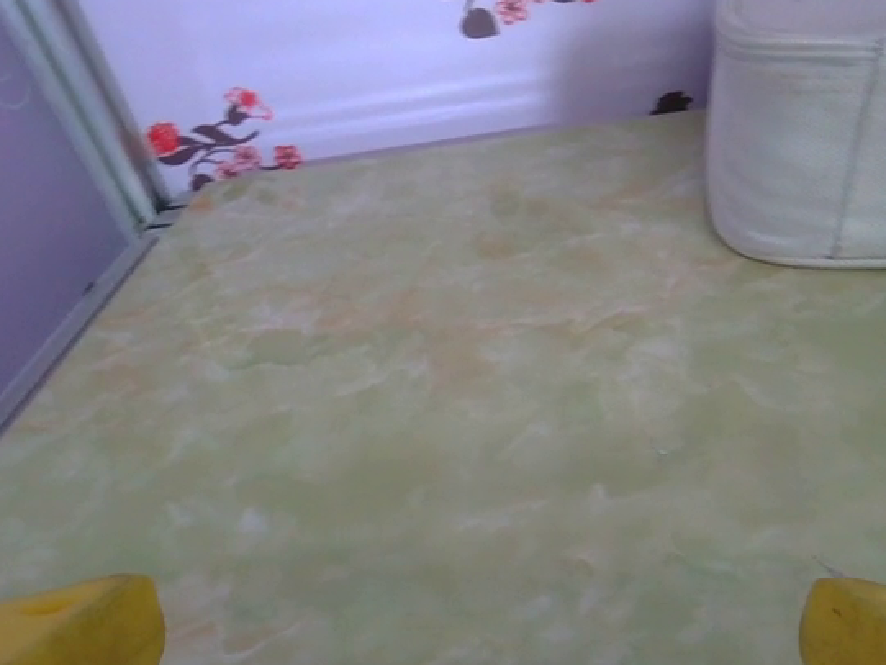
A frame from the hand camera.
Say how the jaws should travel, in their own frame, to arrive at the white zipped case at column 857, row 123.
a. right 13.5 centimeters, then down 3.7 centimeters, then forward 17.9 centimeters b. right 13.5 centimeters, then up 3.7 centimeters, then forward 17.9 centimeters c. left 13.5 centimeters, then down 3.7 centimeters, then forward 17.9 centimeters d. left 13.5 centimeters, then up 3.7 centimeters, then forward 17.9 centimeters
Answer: b
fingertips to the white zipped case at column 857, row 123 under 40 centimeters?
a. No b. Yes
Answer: b
